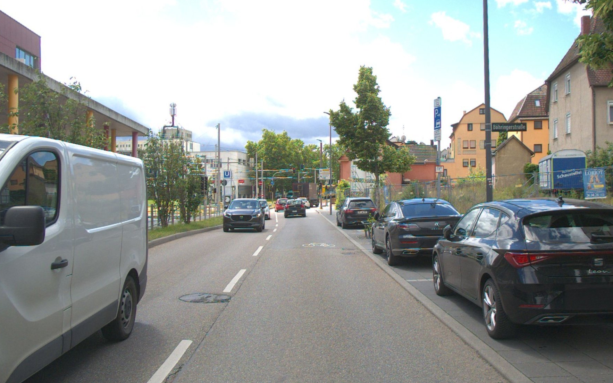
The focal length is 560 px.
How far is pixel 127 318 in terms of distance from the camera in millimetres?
6163

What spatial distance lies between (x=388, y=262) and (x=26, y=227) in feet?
33.6

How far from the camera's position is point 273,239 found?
20557 millimetres

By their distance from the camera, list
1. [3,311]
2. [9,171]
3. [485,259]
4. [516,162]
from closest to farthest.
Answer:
1. [3,311]
2. [9,171]
3. [485,259]
4. [516,162]

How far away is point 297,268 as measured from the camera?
12.3 m

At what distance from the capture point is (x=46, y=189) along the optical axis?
13.3 feet

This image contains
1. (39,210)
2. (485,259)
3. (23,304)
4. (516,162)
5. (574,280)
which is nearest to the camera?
(23,304)

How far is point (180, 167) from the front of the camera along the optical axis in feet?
74.3

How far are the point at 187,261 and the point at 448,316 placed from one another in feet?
25.2

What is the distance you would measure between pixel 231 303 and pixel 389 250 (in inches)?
214

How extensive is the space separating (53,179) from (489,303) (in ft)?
15.3

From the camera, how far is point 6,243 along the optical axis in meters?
3.41

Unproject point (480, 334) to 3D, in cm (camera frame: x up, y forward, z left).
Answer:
(-153, 625, -196)

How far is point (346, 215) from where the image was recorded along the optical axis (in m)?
26.5

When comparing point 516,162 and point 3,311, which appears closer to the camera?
point 3,311

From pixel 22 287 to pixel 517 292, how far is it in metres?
4.41

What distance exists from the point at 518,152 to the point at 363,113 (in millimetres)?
38121

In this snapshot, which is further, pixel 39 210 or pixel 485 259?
pixel 485 259

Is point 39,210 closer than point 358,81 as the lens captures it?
Yes

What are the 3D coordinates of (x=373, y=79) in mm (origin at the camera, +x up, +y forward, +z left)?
(3909, 20449, -2459)

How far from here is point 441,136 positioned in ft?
53.6

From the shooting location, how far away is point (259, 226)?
26.0 meters

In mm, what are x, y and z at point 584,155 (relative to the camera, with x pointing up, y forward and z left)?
(2230, 36412, -18122)
